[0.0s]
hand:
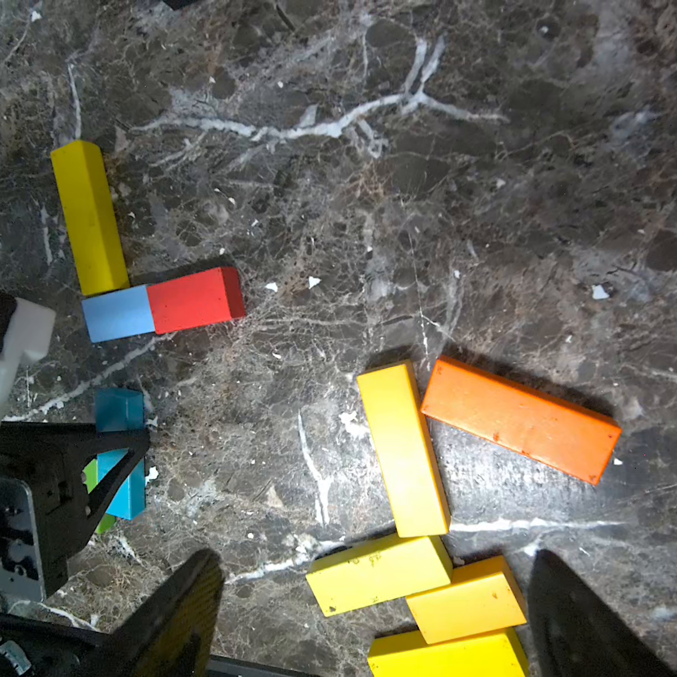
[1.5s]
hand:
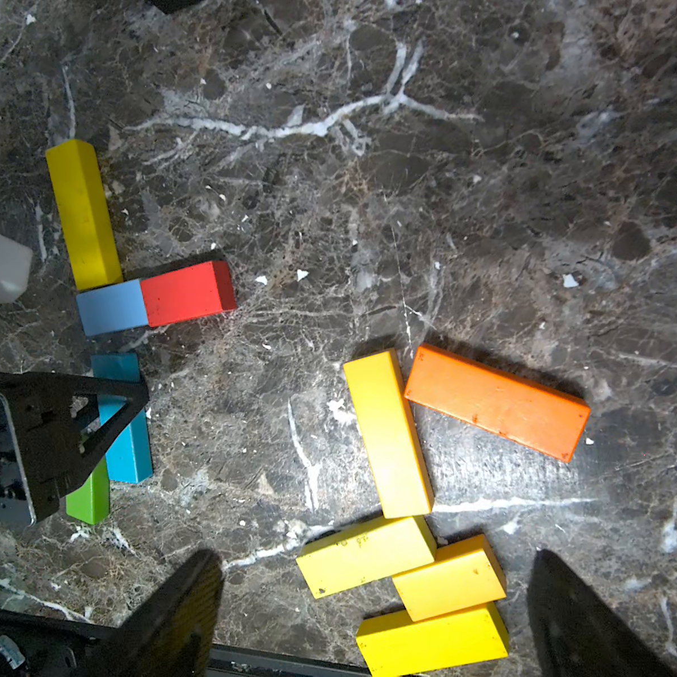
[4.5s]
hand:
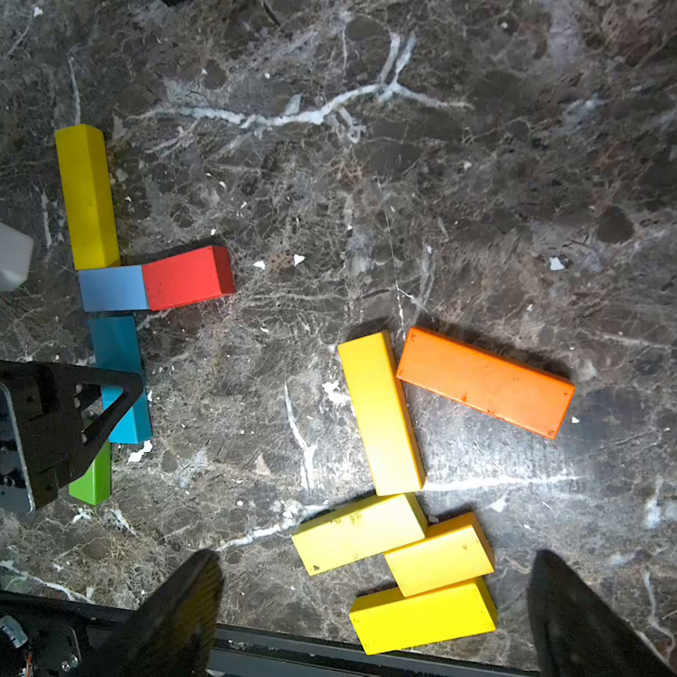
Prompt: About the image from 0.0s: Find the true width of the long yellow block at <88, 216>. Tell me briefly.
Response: 33 millimetres, roughly.

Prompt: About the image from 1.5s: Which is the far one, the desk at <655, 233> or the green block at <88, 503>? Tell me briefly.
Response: Looks like the green block.

